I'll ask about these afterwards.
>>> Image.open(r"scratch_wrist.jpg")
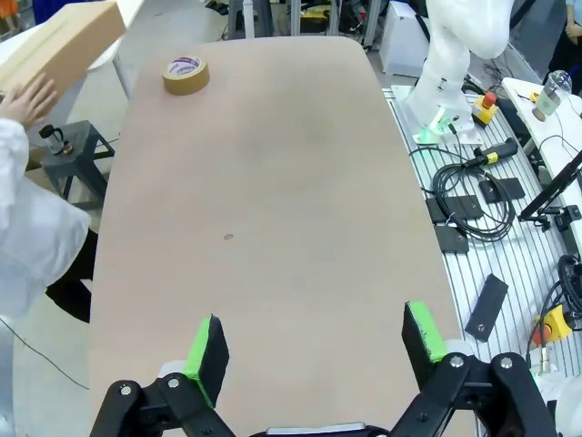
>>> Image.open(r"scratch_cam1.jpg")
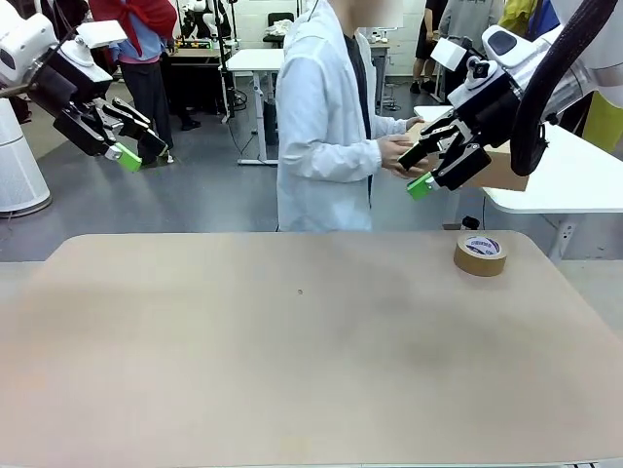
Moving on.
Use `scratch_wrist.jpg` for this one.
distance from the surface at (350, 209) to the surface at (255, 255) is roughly 17.9 centimeters
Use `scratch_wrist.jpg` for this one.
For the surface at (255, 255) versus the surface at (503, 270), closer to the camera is the surface at (255, 255).
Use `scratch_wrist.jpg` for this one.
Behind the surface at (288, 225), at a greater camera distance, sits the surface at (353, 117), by 12.0 centimeters.
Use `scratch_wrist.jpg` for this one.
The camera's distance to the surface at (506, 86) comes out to 88.9 centimeters.
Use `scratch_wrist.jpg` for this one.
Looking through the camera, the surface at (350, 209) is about 55.9 centimeters away.
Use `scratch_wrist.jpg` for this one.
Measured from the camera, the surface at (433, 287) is 49.9 centimeters away.
